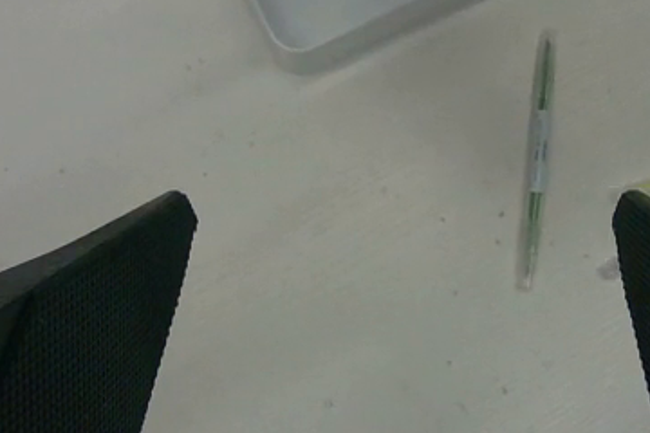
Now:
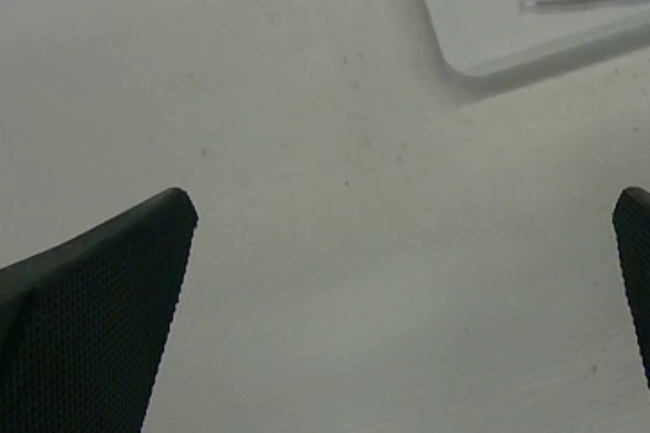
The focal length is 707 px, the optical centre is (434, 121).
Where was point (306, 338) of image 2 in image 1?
[186, 320]
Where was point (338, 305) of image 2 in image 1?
[213, 284]
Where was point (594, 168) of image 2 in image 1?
[423, 120]
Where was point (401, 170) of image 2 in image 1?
[254, 152]
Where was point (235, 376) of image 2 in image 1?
hidden
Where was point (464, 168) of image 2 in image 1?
[310, 140]
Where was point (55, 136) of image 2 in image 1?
out of view
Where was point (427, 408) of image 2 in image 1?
[311, 359]
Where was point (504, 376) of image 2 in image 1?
[377, 314]
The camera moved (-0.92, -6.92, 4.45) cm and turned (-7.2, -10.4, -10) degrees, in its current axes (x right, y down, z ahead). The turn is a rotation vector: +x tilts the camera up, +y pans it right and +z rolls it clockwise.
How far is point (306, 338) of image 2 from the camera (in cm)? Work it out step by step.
Match in image 1: (186, 320)
Lens distortion: small
Without the rotation = (186, 320) rotated by (7.2, 10.4, 10) degrees = (306, 188)
Shift in y = 188 - 338 = -150 px
Pixels from centre = 188 - 121 = 67 px
Depth = (focal length * move down - pixels from centre * move ahead) / shift = (707 * (-6.92) - 67 * 4.45) / (-150) = (-4892.44 - 298.15) / (-150) = -5190.59 / (-150) = 34.6 cm
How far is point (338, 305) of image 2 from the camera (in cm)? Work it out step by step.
Match in image 1: (213, 284)
Lens distortion: small
Without the rotation = (213, 284) rotated by (7.2, 10.4, 10) degrees = (334, 161)
Shift in y = 161 - 305 = -144 px
Pixels from centre = 161 - 121 = 40 px
Depth = (focal length * move down - pixels from centre * move ahead) / shift = (707 * (-6.92) - 40 * 4.45) / (-144) = (-4892.44 - 178) / (-144) = -5070.44 / (-144) = 35.2 cm
